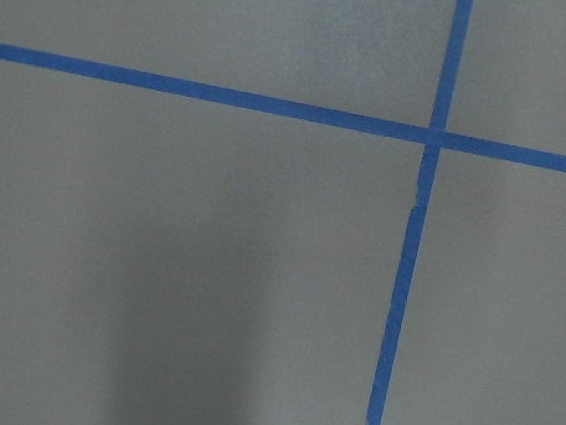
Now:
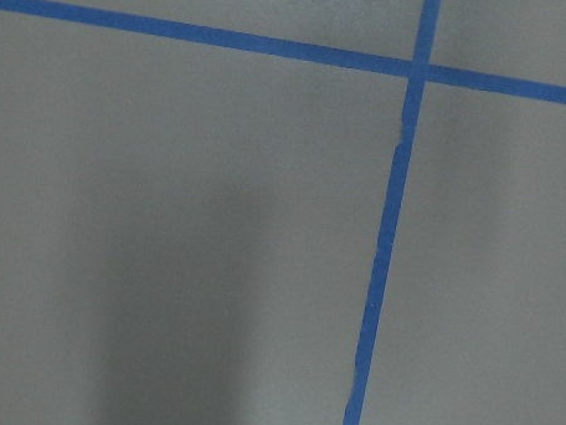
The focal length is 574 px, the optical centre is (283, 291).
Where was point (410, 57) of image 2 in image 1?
[426, 125]
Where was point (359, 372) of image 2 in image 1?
[370, 423]
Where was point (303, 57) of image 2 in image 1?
[325, 121]
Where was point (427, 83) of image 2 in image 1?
[443, 150]
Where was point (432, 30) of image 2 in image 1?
[448, 100]
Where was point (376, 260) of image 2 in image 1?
[390, 316]
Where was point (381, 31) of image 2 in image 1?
[400, 99]
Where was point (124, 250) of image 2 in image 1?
[147, 299]
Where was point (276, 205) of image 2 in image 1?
[294, 260]
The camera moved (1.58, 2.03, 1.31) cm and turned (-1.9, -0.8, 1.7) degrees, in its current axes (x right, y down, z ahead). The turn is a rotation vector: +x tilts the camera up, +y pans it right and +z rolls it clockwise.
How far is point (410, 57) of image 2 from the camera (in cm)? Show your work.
In image 1: (426, 125)
Lens distortion: small
Corrected for the turn = (426, 125) rotated by (1.9, 0.8, -1.7) degrees = (431, 99)
Disparity in y = 99 - 57 = 42 px
Pixels from centre = 99 - 291 = -192 px
Depth = (focal length * move down - pixels from centre * move ahead) / disparity = (574 * 2.03 - (-192) * 1.31) / 42 = (1165.22 - (-251.52)) / 42 = 1416.74 / 42 = 33.7 cm
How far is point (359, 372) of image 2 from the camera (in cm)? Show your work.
In image 1: (370, 423)
Lens distortion: small
Corrected for the turn = (370, 423) rotated by (1.9, 0.8, -1.7) degrees = (381, 401)
Disparity in y = 401 - 372 = 29 px
Pixels from centre = 401 - 291 = 110 px
Depth = (focal length * move down - pixels from centre * move ahead) / disparity = (574 * 2.03 - 110 * 1.31) / 29 = (1165.22 - 144.1) / 29 = 1021.12 / 29 = 35.2 cm
